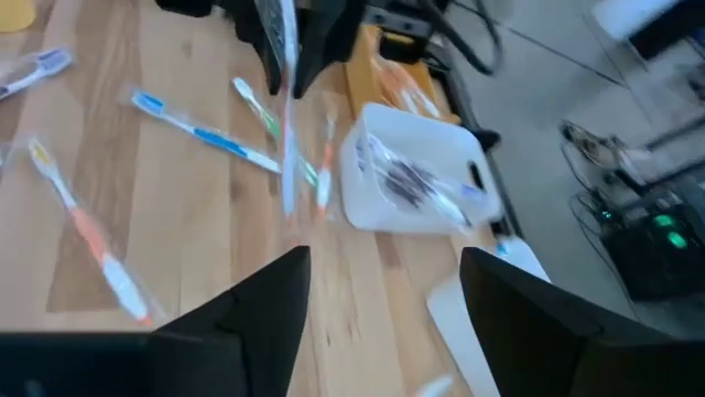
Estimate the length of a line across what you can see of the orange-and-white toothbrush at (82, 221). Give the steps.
Real size ~ 19.1 cm
Opposite edges: (32, 139), (147, 326)
Size in the image = sqrt((147 - 32)**2 + (326 - 139)**2) = 220 px
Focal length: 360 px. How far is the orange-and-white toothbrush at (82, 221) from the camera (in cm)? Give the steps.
Distance = focal length * real size / size in the image = 360 * 19.1 / 220 = 31.3 cm
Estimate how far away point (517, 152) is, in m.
2.526
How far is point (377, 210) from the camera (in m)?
0.392
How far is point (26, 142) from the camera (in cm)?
30.5
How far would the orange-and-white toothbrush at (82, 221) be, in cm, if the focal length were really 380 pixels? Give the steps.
Distance = focal length * real size / size in the image = 380 * 19.1 / 220 = 33.0 cm
